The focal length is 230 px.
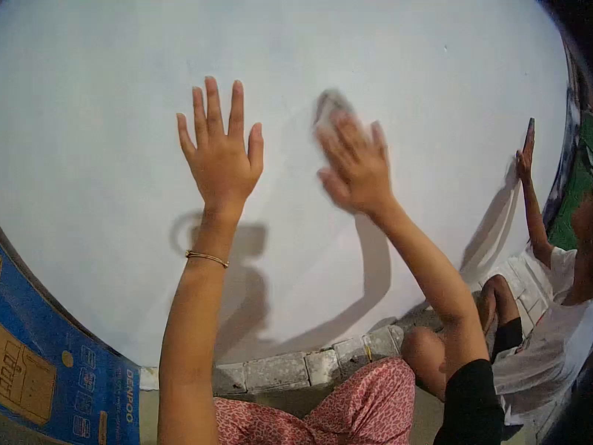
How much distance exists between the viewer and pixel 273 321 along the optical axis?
54.0 centimetres

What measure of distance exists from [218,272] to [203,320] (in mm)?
63

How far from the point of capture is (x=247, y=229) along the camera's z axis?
359 mm

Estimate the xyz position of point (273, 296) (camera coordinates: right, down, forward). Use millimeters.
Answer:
(-48, 163, 480)

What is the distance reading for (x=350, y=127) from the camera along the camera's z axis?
0.929ft

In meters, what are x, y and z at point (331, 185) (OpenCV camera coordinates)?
(0.051, -0.054, 0.324)

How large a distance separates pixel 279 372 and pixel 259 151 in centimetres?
69.6

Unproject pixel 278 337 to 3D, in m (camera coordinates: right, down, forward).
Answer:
(-0.044, 0.331, 0.597)

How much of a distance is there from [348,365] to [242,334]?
382 millimetres

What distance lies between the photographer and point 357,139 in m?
0.289

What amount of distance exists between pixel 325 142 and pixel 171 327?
0.303 m

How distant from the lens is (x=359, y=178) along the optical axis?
30.6cm

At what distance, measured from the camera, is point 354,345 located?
693mm

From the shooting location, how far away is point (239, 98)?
232 mm

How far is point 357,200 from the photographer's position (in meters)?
0.324

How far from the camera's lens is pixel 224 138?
9.60 inches
